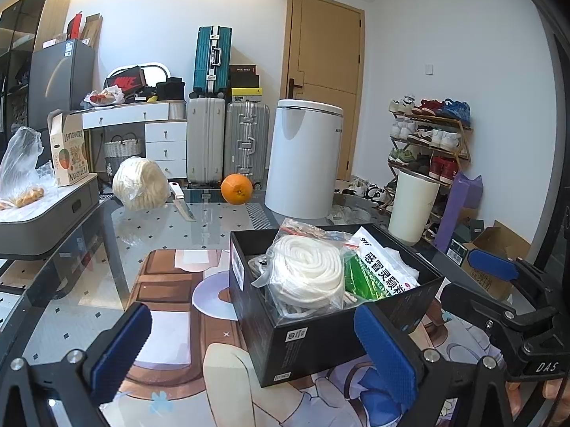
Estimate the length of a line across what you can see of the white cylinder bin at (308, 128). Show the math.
Actual size ≈ 13.5 cm
Opposite edges: (270, 155), (338, 164)
Size in the image = √((338 − 270)² + (164 − 155)²) = 69 px
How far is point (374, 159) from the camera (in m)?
2.183
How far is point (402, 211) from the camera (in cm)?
37.6
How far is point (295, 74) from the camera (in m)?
2.035
